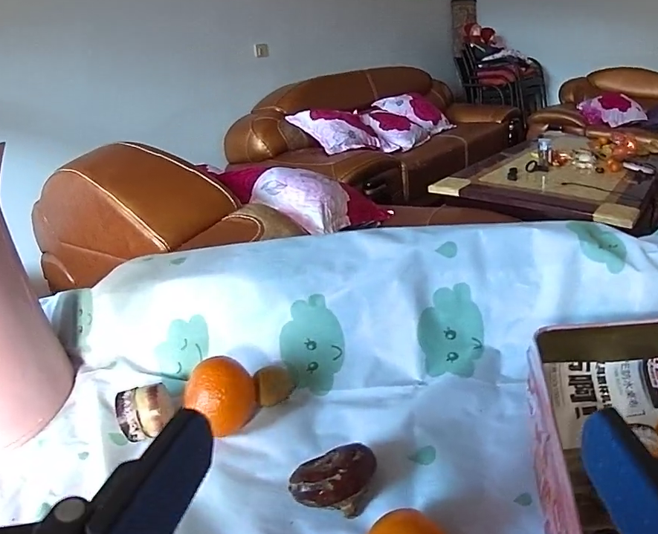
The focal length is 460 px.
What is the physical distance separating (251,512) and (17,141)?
7.383 ft

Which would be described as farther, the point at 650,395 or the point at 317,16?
the point at 317,16

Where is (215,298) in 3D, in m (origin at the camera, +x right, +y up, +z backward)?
(-0.081, -0.022, -0.319)

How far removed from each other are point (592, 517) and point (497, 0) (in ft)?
15.64

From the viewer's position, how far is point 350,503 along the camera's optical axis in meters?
0.19

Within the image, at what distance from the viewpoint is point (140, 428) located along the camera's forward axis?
24.7cm

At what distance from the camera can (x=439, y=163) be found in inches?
97.79

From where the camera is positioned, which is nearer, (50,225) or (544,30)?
(50,225)

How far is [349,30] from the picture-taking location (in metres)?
3.12

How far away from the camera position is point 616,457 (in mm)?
78

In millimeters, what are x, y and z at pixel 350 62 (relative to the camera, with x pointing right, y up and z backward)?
(125, 1548, -3208)

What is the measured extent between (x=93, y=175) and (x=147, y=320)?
1.02 meters

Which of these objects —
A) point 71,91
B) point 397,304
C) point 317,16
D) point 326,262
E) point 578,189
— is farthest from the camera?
point 317,16

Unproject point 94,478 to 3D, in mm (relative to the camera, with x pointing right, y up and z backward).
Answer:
(-145, -122, -224)

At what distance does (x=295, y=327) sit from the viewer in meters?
0.30

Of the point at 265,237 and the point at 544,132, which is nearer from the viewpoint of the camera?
the point at 265,237

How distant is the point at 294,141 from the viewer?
242.8 centimetres

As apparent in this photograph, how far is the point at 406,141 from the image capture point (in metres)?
2.58

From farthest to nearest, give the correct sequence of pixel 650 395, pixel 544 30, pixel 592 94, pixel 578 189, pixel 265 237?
1. pixel 544 30
2. pixel 592 94
3. pixel 578 189
4. pixel 265 237
5. pixel 650 395

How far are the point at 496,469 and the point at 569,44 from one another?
4456 mm

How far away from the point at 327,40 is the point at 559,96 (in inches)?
81.42

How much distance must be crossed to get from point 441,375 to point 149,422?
18.0cm

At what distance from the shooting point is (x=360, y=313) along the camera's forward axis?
0.958 feet
